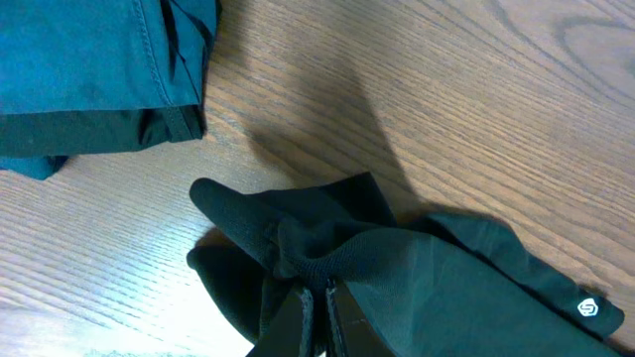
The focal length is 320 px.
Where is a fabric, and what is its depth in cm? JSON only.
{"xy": [459, 297], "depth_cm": 31.3}
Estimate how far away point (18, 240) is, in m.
0.262
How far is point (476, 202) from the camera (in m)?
0.330
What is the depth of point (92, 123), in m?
0.223
